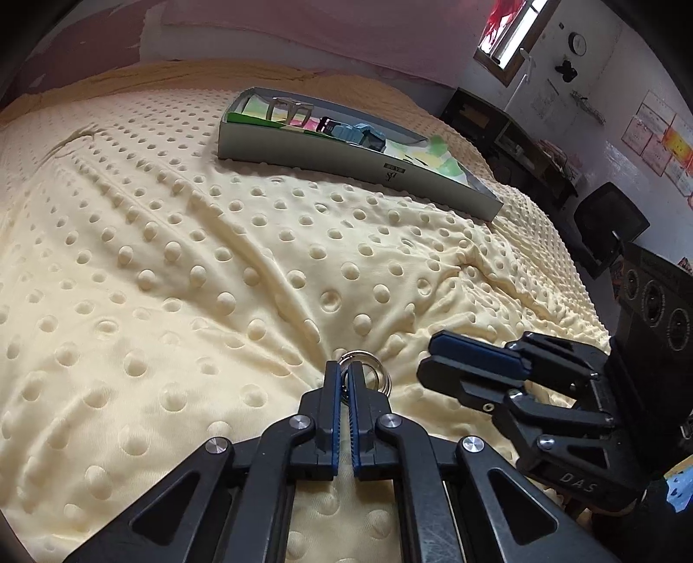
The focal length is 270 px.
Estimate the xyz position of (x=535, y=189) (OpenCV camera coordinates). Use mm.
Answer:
(1269, -741, 1293)

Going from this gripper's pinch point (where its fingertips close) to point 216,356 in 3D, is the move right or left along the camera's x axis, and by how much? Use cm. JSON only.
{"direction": "left", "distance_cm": 5.2}

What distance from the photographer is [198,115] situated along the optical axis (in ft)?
0.741

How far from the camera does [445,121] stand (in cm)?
104.3

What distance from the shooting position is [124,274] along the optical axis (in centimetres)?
10.7

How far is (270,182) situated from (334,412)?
0.551ft

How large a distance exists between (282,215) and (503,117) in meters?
1.172

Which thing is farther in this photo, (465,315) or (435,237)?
(435,237)

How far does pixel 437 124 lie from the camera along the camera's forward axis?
63.4 centimetres

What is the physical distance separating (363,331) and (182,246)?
0.361ft

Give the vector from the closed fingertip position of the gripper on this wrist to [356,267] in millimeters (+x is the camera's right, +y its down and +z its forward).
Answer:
(8, -55, 22)

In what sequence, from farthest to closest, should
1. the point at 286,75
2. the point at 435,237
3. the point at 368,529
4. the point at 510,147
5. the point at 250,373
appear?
1. the point at 510,147
2. the point at 286,75
3. the point at 435,237
4. the point at 250,373
5. the point at 368,529

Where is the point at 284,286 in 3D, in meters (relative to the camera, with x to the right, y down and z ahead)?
(-0.030, -0.008, 0.134)

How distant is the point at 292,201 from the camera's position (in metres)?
0.173

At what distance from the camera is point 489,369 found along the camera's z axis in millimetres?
116

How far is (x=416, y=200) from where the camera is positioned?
244 mm

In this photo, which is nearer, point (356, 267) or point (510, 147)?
point (356, 267)

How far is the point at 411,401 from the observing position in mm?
123

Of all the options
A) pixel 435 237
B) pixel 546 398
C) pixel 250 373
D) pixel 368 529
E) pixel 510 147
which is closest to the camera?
pixel 368 529

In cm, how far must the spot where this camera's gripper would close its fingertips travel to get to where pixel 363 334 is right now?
2.3

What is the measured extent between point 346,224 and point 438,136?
40.1 cm

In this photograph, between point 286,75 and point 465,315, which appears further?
point 286,75

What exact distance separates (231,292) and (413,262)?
4.40 inches

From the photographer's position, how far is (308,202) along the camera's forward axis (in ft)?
0.582

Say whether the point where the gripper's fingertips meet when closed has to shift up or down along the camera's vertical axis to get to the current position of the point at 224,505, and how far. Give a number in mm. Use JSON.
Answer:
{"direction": "down", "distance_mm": 19}

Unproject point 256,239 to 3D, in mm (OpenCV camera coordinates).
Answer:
(-50, -36, 144)

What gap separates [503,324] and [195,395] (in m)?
0.200
